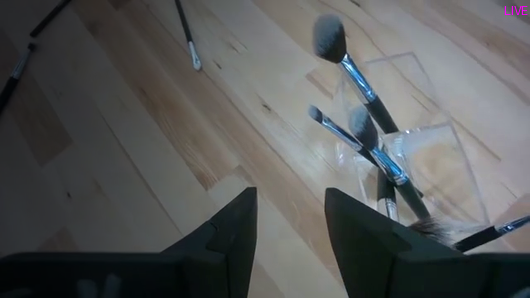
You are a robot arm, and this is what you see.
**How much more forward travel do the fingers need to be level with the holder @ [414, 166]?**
0.128 m

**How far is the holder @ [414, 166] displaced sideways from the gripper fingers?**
right: 0.125 m

